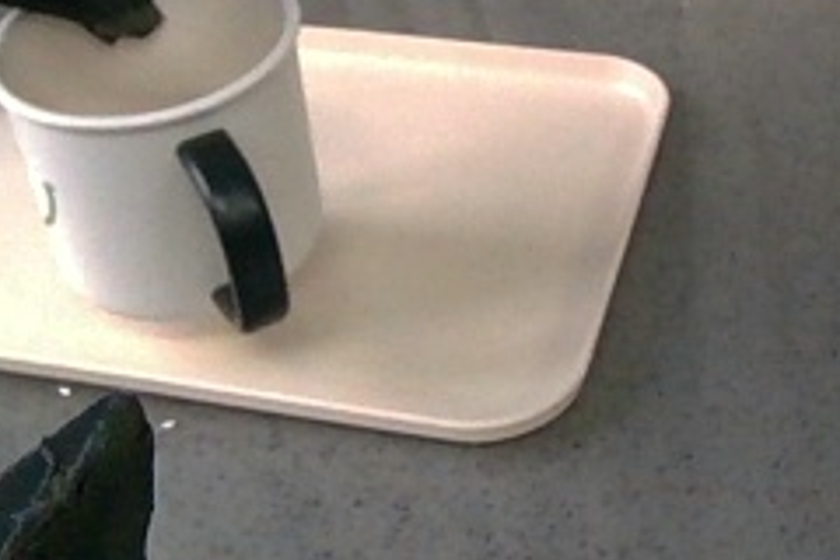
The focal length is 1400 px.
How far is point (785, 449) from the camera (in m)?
0.425
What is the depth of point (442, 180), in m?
0.550
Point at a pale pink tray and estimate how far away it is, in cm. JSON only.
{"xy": [488, 166], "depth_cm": 55.8}
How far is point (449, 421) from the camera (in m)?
0.427
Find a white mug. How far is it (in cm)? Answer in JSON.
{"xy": [169, 145], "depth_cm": 41.4}
